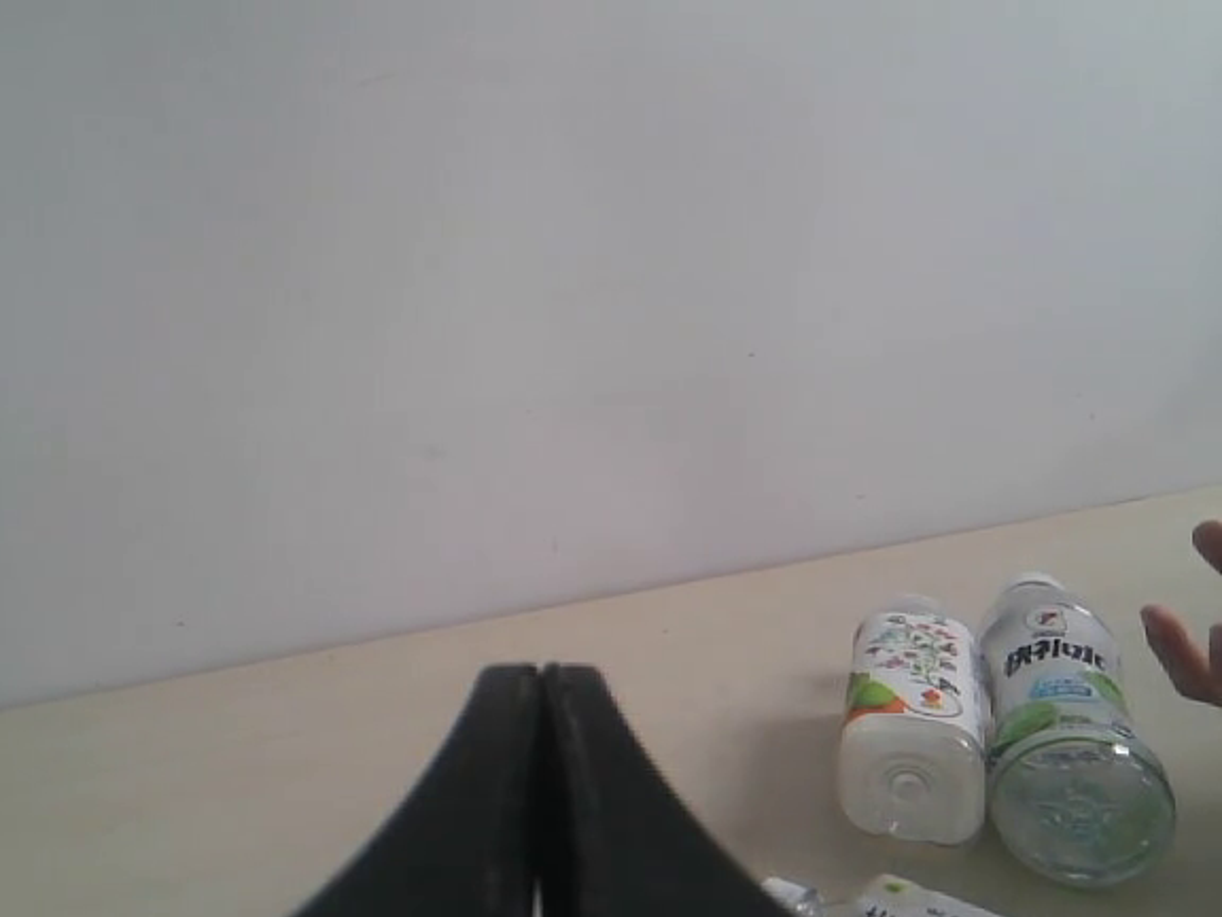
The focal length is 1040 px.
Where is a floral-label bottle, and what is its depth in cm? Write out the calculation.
Pixel: (913, 710)
Endpoints: (846, 719), (990, 726)
Apparent span = √((990 - 846)² + (726 - 719)²) = 144 px
Real span ≈ 6.3 cm
Depth = focal length × real span / apparent span = 1040 × 6.3 / 144 = 45.5 cm
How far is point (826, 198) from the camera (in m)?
0.71
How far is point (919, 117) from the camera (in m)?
0.71
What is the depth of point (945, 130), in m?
0.72
